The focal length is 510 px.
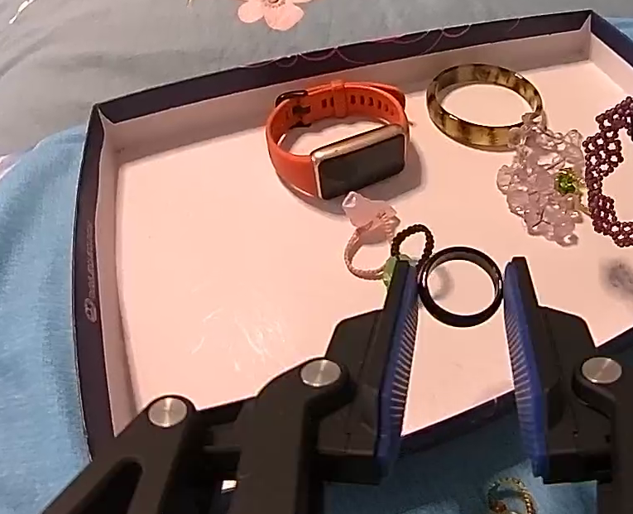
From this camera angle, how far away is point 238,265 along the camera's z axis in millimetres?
206

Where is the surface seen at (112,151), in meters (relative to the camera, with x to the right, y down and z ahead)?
(-0.106, -0.047, 0.242)

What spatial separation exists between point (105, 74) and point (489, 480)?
1.348ft

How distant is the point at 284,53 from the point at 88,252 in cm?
28.9

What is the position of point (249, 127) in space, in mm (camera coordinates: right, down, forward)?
(-36, -64, 254)

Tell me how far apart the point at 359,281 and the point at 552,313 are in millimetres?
106

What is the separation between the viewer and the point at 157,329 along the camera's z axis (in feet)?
0.630

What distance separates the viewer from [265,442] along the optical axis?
0.074m

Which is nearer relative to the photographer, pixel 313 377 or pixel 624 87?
pixel 313 377

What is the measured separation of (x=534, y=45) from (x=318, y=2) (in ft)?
0.831

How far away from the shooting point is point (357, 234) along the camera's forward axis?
206 mm

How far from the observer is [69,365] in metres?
0.182

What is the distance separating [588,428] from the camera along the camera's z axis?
70 mm

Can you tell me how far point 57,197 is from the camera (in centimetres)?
23.5

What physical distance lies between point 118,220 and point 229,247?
2.33 inches

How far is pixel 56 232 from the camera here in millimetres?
222

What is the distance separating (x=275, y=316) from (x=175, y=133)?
114 mm

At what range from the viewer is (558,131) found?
0.235 meters

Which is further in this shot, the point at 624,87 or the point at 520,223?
the point at 624,87

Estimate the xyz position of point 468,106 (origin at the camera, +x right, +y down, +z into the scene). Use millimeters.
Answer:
(80, -80, 253)

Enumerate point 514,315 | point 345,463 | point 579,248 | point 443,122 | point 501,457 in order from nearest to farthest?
point 345,463 → point 514,315 → point 501,457 → point 579,248 → point 443,122

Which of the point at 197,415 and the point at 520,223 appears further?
the point at 520,223

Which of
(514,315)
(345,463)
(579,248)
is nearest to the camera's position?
(345,463)
